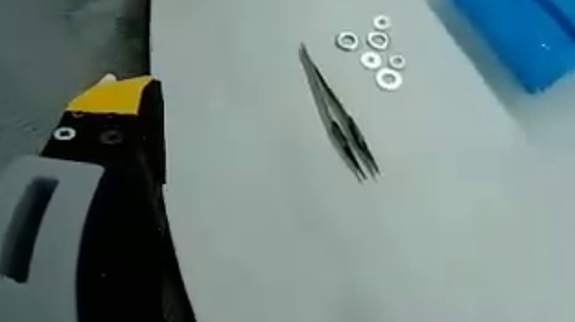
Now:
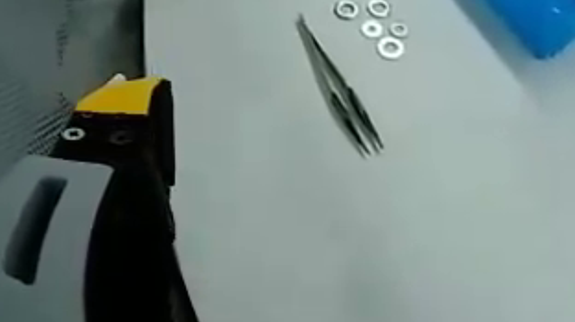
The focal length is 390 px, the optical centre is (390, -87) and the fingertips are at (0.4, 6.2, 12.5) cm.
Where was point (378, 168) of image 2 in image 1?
[375, 194]
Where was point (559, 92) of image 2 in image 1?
[550, 126]
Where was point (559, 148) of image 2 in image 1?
[548, 178]
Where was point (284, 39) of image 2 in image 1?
[286, 67]
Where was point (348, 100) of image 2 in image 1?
[348, 129]
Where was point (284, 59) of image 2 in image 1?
[285, 87]
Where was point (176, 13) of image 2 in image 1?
[182, 36]
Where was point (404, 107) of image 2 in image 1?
[401, 137]
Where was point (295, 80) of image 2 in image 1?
[296, 107]
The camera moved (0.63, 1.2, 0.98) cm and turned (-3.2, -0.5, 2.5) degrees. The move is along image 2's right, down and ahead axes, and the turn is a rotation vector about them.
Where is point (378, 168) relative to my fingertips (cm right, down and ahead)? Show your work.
Match in image 1: (375, 194)
Lens distortion: too large to triangulate
Estimated depth: about 19.8 cm
Right of the camera: about -0.7 cm
Down from the camera: about 15.4 cm
From the fingertips = (right, down, depth) - fingertips = (-0.7, 15.4, 19.8) - (0.4, 6.2, 12.5) = (-1.1, 9.2, 7.3) cm
Between the fingers? no
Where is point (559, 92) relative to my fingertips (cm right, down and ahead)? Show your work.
Match in image 1: (550, 126)
Lens distortion: too large to triangulate
Estimated depth: about 25.8 cm
Right of the camera: about 13.1 cm
Down from the camera: about 13.9 cm
From the fingertips = (right, down, depth) - fingertips = (13.1, 13.9, 25.8) - (0.4, 6.2, 12.5) = (12.7, 7.7, 13.3) cm
Between the fingers? no
